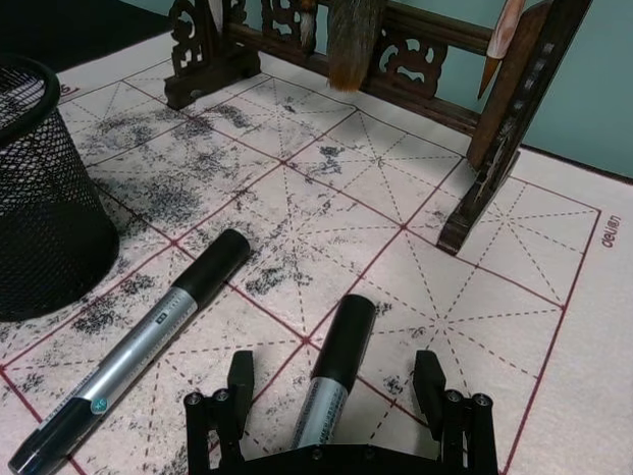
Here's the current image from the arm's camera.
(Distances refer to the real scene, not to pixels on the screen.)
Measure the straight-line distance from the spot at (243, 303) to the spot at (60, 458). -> 97 millimeters.
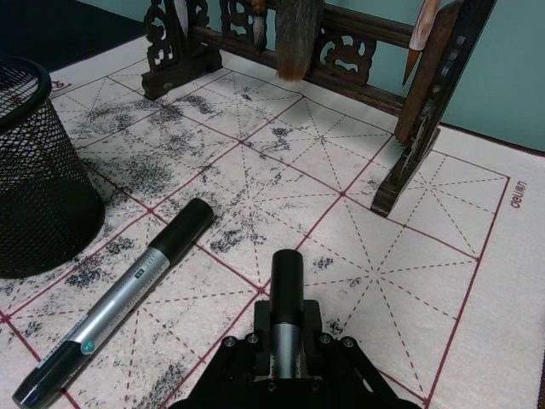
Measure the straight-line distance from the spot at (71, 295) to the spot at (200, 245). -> 78 millimeters.
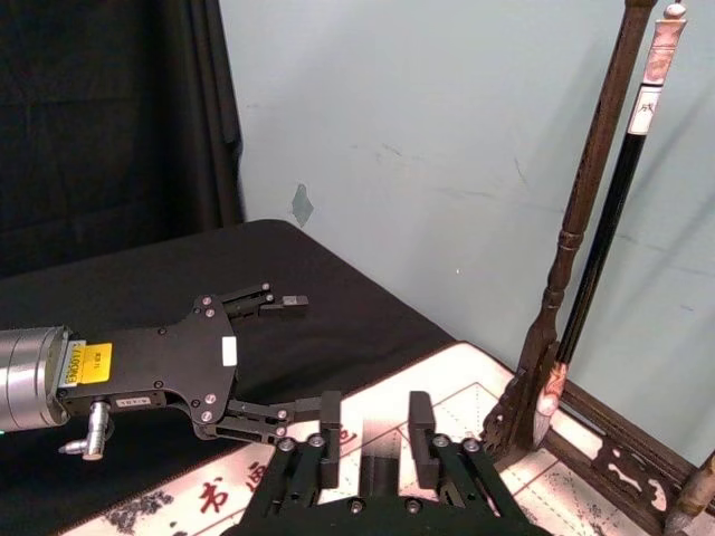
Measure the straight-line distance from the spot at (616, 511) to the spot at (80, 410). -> 366 millimeters.
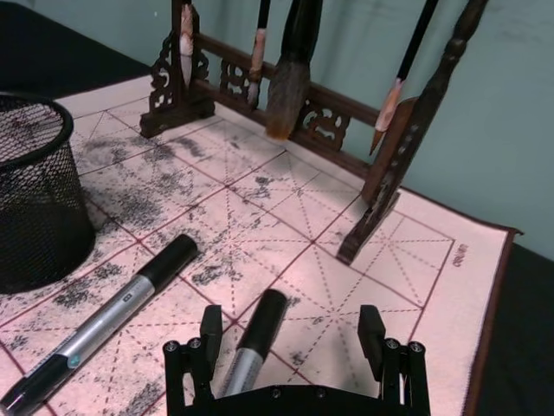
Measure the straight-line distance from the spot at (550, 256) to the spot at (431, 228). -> 123 millimeters.
